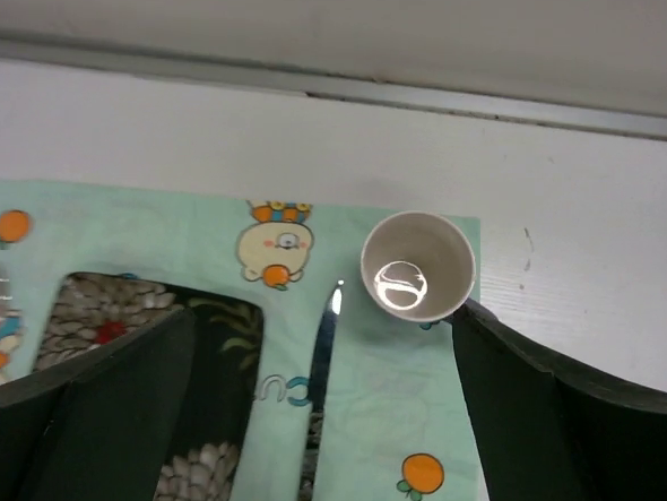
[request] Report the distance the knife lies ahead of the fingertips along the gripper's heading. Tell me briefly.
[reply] 13.2 cm in the pointing direction.
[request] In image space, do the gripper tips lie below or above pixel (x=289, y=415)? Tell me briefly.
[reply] The gripper tips appear above pixel (x=289, y=415) in the frame.
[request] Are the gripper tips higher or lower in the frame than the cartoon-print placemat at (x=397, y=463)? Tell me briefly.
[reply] The gripper tips are higher in the frame.
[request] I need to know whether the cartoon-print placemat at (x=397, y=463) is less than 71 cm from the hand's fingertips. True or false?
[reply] True.
